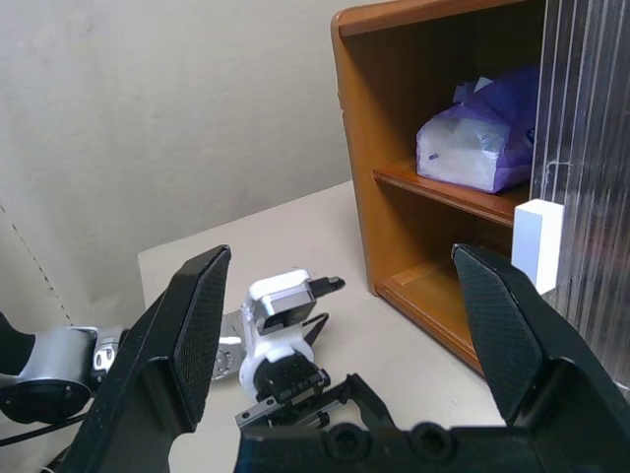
Prompt: What's the spatial distance between the surface at (x=195, y=409) and the surface at (x=325, y=336)?
Response: Around 13.5 in

Prompt: Which is closer: the surface at (x=182, y=323), the surface at (x=100, y=41)?
Response: The surface at (x=182, y=323)

Prompt: Is the surface at (x=27, y=412) out past 20 in from the camera? Yes or no?
Response: No

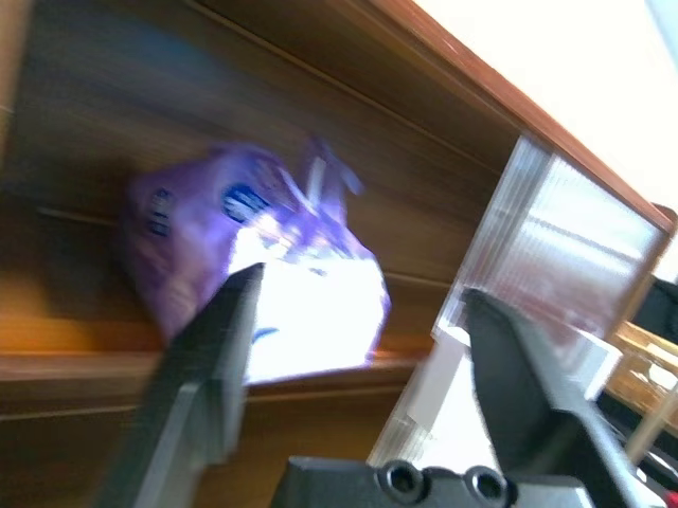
Prompt: What's the spatial distance between the surface at (x=492, y=413) and the surface at (x=541, y=347)?
Response: Around 0.8 in

Prompt: Which is closer: the surface at (x=571, y=433), the surface at (x=63, y=17)?
Response: The surface at (x=571, y=433)

Prompt: Is the surface at (x=34, y=93) out past 3 in from the camera? Yes or no?
Response: Yes

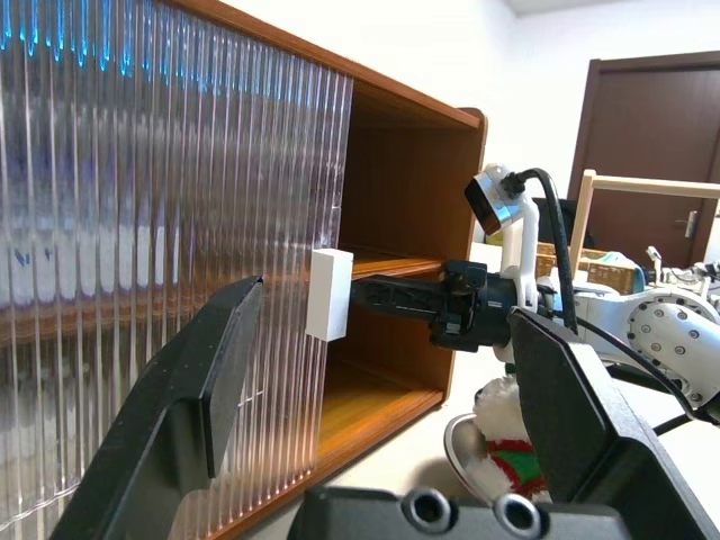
Prompt: What's the spatial distance between the surface at (x=556, y=423) and the surface at (x=80, y=18)?
Response: Around 8.3 in

Prompt: Which is closer: the surface at (x=80, y=18), the surface at (x=478, y=294)?
Response: The surface at (x=80, y=18)

Prompt: Is the surface at (x=331, y=181) out past 5 in from the camera? Yes or no?
Response: Yes

